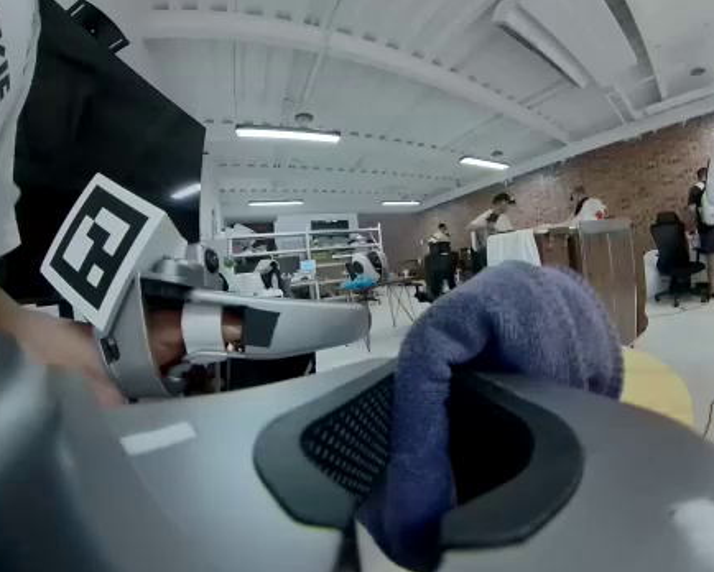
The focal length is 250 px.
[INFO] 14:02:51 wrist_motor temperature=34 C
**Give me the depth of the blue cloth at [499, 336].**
0.07 m

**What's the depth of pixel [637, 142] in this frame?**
1.73 m

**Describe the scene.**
A wide-angle view shows a large, bright room with a white ceiling, strip lights and a brick wall. Grey gripper hardware and a fuzzy purple-blue fabric item fill the foreground. Several people stand in the background near desks and shelves.

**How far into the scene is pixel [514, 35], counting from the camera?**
1.01 m

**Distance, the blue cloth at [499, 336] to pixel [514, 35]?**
2.35 m

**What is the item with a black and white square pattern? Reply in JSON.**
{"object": "fiducial marker cube"}

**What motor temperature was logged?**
34 C

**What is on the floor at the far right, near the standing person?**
It is a black office chair.

